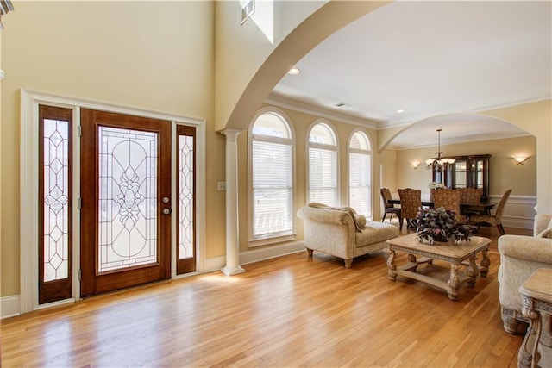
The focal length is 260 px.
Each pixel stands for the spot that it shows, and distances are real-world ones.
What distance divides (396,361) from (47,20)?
166 inches

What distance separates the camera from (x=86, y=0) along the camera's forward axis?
276cm

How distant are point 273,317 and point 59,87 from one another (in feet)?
10.1

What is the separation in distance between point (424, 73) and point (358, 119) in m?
2.23

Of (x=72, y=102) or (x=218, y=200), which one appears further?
(x=218, y=200)

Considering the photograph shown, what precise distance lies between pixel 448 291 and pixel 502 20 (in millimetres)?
2716

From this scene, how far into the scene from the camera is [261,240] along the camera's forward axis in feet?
14.0

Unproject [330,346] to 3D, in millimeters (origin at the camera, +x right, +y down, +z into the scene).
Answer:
(410, 1221, 1973)

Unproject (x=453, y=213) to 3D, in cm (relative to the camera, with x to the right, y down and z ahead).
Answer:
(210, 35, 312)

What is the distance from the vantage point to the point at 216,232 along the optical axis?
3.71 metres

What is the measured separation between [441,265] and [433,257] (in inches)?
46.0

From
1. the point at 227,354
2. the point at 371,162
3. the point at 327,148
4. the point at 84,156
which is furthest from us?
the point at 371,162

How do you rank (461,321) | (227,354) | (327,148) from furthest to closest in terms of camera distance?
(327,148) → (461,321) → (227,354)

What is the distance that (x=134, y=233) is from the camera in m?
3.07

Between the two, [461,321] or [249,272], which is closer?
[461,321]

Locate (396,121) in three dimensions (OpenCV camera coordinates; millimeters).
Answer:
(2710, -1418, 5934)

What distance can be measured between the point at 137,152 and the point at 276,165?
2172mm

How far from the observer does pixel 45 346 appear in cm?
198

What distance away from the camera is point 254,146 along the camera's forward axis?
4.23m

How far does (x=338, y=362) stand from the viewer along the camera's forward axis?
1.81m

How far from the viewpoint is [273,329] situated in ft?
7.24

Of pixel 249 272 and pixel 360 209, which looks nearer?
pixel 249 272

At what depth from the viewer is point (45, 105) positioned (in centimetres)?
258
